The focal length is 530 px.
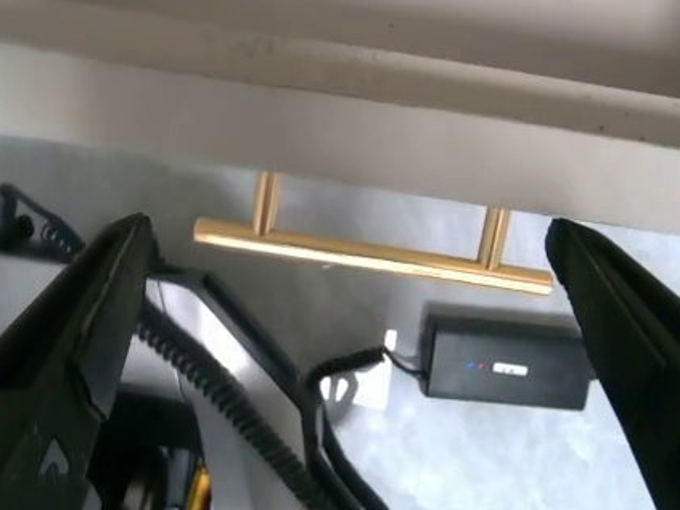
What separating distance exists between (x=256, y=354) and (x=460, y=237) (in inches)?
13.92

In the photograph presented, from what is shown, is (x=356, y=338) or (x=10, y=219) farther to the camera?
(x=356, y=338)

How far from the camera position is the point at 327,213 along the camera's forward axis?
671 mm

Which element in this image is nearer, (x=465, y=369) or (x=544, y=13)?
(x=544, y=13)

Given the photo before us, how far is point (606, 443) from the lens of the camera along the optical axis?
0.74 m

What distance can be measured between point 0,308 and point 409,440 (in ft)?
1.74

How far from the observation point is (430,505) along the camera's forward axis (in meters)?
0.75

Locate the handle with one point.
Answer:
(375, 255)

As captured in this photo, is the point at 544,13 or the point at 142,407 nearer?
the point at 544,13

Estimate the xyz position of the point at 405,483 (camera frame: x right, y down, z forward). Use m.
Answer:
(0.091, 0.318, 0.741)

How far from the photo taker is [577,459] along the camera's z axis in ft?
2.42

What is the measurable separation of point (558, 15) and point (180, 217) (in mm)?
511

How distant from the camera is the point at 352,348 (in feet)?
2.34

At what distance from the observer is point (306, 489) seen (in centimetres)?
45.0

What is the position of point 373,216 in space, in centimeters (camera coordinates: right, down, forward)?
(4.2, -5.0, 67.6)

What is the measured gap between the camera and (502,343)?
68.7 cm

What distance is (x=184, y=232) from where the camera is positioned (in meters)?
0.67

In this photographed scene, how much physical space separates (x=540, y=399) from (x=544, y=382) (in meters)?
0.03
